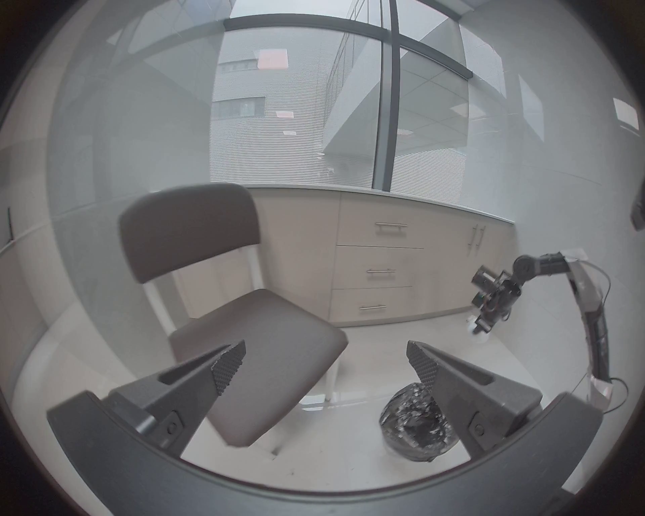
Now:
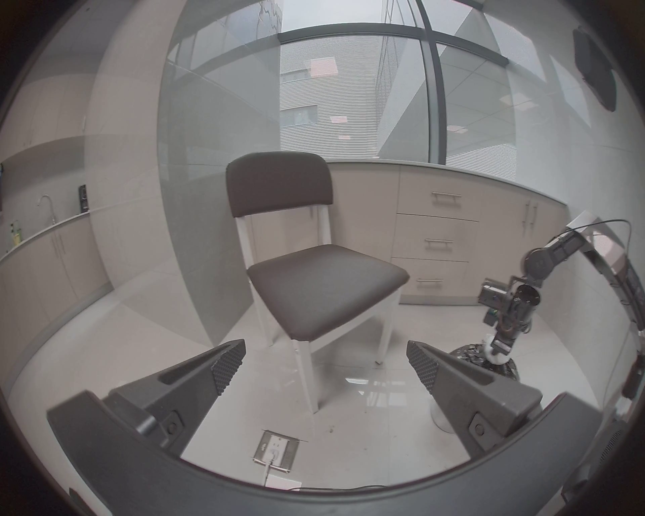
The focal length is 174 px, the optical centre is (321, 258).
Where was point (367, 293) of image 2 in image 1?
[300, 381]
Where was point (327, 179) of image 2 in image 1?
[252, 216]
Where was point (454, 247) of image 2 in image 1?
[397, 274]
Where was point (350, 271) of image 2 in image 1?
[282, 345]
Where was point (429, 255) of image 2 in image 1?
[372, 284]
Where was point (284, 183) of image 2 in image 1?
[196, 232]
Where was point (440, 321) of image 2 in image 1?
[386, 343]
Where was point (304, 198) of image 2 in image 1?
[224, 245]
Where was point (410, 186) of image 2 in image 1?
[352, 216]
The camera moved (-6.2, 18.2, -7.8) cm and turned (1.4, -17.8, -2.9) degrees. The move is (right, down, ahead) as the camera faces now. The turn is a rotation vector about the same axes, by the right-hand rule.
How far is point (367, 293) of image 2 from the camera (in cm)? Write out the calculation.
Match in image 1: (300, 381)
Lens distortion: too large to triangulate
Depth by eye ~ 38.1 cm
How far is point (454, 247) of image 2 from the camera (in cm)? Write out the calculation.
Match in image 1: (397, 274)
Lens distortion: too large to triangulate
Depth by eye ~ 75.8 cm
